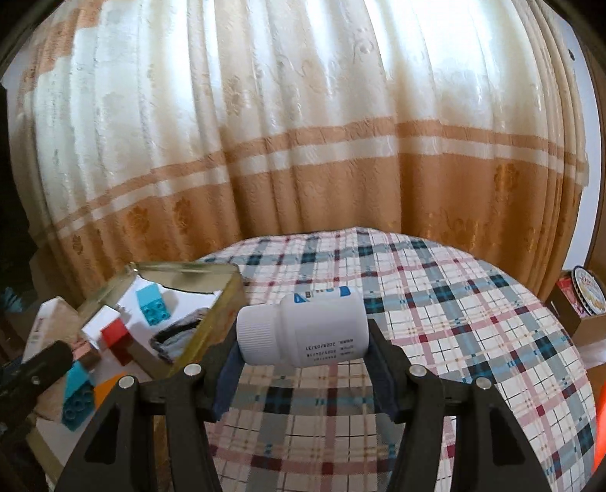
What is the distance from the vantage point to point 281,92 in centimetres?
35.4

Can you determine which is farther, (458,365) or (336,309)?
(458,365)

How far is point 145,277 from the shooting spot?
0.974 ft

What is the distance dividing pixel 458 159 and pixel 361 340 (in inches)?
19.96

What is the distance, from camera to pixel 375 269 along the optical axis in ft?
0.952

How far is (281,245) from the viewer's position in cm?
38.1

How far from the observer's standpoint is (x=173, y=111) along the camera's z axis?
0.426 meters

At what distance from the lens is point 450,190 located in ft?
1.491

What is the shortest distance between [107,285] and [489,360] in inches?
17.33

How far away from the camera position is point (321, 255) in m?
0.342

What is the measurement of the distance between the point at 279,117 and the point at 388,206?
0.813 feet

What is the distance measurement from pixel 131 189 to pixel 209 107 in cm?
32.0

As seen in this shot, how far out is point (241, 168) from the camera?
44.1 centimetres

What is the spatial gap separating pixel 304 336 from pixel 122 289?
316 millimetres

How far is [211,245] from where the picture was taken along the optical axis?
0.555 m

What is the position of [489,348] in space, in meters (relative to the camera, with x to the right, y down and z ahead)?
(0.164, 0.087, 0.146)

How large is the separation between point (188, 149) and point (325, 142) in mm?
325

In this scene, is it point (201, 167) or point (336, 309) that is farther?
point (201, 167)

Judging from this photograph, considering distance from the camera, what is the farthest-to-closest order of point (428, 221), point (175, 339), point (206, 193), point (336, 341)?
point (206, 193), point (428, 221), point (175, 339), point (336, 341)

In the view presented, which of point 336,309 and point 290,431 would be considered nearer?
point 336,309

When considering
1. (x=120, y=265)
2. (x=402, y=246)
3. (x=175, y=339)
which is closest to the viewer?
(x=175, y=339)

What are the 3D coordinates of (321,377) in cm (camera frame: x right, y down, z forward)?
(1.5, 10.5, 17.0)

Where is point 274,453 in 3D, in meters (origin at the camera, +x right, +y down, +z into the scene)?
(-0.020, 0.139, 0.113)
